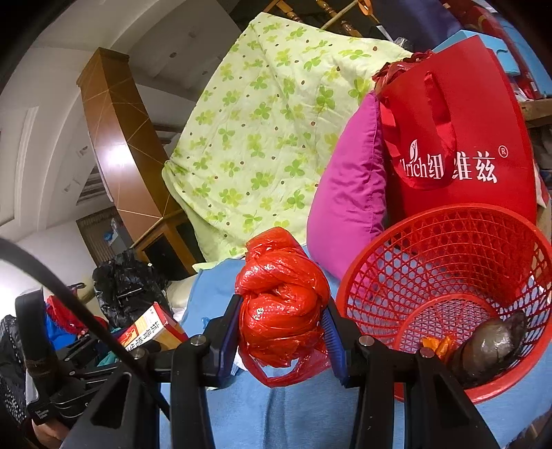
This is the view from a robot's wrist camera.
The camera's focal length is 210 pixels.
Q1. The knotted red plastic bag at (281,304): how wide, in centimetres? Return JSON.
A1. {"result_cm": 4}

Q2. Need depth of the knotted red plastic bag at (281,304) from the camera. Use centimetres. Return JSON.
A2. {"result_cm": 9}

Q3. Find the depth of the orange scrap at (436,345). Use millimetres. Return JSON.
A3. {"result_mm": 184}

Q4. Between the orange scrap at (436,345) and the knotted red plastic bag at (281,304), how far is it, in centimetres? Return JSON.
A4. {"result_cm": 24}

